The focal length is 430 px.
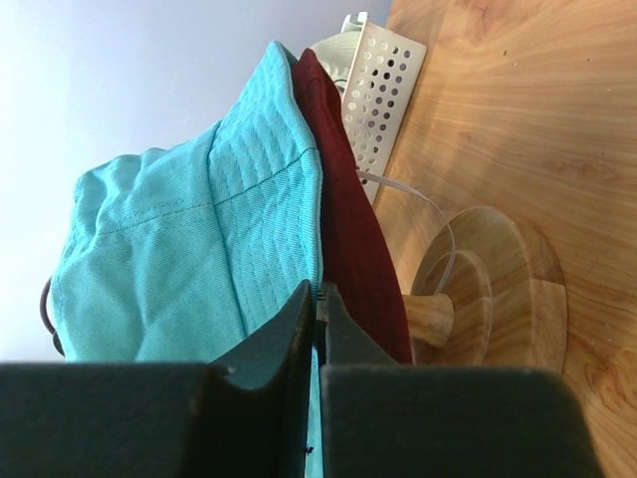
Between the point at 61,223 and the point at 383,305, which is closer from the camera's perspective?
the point at 383,305

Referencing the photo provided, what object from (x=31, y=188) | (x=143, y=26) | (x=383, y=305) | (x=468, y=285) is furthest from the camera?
(x=31, y=188)

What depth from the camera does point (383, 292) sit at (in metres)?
0.151

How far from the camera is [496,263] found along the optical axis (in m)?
0.238

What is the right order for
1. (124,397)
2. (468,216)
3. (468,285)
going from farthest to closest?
1. (468,216)
2. (468,285)
3. (124,397)

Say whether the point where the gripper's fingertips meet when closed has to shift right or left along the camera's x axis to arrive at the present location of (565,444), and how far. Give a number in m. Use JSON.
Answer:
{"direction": "right", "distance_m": 0.017}

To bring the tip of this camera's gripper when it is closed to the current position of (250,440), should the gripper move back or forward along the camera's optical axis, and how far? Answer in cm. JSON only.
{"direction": "back", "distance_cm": 9.9}

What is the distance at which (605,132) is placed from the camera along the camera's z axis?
0.206 m

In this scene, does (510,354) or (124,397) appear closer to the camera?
(124,397)

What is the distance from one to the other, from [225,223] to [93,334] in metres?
0.073

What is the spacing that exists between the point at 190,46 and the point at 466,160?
2.039 ft

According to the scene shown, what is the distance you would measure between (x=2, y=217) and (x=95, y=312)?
0.850 meters

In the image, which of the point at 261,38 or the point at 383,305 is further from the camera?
the point at 261,38

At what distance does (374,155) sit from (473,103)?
0.665 feet

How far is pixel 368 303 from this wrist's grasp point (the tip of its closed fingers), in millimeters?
18

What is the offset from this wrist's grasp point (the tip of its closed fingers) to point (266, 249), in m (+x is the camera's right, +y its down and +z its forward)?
(-0.020, -0.015, 0.014)

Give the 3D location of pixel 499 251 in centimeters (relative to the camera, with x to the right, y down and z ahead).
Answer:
(10.3, 0.7, 23.8)

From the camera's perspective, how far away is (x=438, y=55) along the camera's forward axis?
0.463 m

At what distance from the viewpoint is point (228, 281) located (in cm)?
17.3

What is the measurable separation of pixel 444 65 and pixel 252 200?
0.354 m

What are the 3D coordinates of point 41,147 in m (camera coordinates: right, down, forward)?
(-0.516, -0.170, 0.813)

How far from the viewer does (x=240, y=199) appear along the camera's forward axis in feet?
0.572

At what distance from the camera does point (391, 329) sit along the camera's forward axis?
0.149m

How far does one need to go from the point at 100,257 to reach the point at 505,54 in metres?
0.312

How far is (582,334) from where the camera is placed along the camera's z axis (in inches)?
7.64

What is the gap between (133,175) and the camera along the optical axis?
7.91 inches

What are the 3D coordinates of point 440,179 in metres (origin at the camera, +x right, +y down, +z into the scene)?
(0.113, -0.054, 0.390)
